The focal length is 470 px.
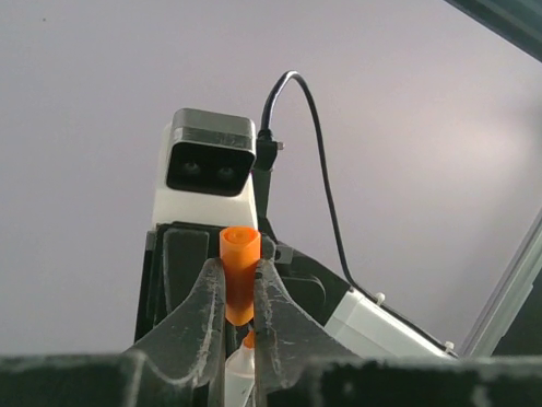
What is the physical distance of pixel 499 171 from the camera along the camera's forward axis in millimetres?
789

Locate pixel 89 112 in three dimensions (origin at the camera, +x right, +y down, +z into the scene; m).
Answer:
(-0.280, -0.140, 0.711)

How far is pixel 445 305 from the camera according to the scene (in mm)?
771

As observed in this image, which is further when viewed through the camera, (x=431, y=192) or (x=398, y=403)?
(x=431, y=192)

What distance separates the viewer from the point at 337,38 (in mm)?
762

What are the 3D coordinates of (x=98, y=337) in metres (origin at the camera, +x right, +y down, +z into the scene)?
(-0.264, 0.205, 0.700)

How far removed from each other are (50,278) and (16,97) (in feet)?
0.919

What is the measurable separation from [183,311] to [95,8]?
74.1 cm

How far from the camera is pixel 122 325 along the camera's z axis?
27.78 inches

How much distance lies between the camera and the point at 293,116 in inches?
29.47

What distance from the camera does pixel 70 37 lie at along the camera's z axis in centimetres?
71.1

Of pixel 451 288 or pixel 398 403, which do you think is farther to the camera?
pixel 451 288

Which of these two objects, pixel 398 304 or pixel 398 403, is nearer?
pixel 398 403

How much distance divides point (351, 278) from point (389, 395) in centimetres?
71.3

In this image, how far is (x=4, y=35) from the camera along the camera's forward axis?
2.296 feet

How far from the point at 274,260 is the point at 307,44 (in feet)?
1.886

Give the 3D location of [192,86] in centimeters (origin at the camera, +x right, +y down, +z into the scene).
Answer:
(-12.3, -18.1, 73.2)

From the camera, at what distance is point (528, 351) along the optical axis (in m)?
0.889

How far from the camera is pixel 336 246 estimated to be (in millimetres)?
752

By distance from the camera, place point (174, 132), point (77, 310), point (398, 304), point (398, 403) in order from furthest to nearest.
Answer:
point (398, 304) → point (77, 310) → point (174, 132) → point (398, 403)

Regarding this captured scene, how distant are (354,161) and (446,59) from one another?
0.227 meters

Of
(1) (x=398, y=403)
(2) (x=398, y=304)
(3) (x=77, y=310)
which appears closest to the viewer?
(1) (x=398, y=403)

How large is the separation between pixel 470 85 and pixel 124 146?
0.566m
